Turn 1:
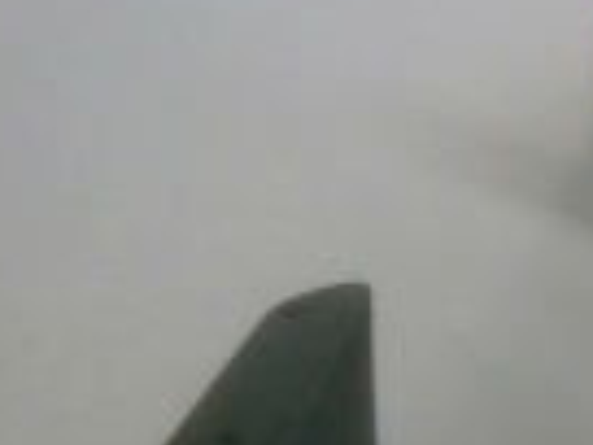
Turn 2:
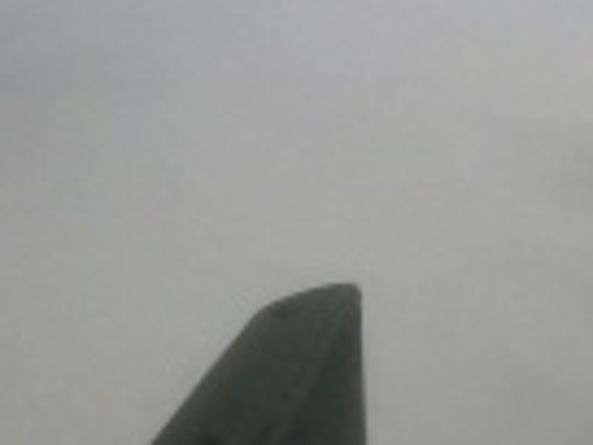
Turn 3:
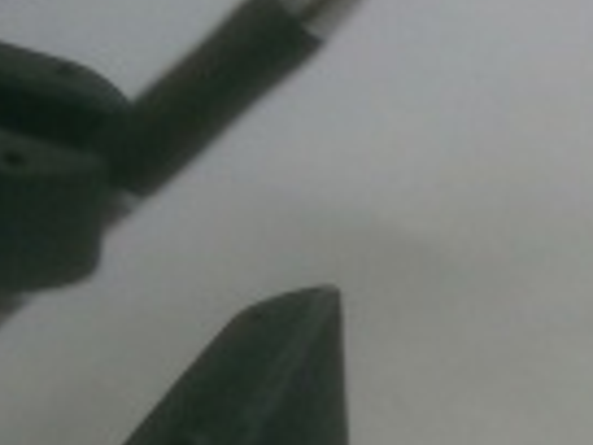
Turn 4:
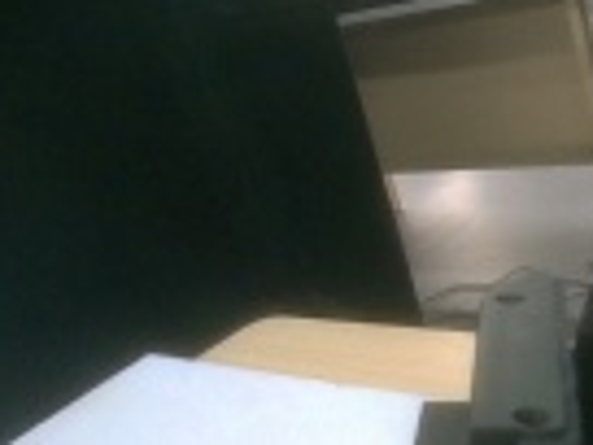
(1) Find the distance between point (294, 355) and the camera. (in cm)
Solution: 66.0 centimetres
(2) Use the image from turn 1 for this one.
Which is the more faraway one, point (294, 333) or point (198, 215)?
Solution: point (198, 215)
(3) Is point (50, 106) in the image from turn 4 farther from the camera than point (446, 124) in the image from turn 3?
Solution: yes
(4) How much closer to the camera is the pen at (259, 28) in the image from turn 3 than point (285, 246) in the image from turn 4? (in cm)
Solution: 144.0 centimetres
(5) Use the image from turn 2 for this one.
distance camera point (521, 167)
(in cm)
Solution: 21.8 centimetres
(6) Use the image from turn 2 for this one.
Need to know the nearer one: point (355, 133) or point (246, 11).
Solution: point (355, 133)
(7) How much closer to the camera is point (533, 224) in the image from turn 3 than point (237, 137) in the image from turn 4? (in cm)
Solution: 130.8 centimetres
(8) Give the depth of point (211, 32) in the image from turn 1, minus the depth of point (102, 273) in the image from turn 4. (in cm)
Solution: -122.5 centimetres
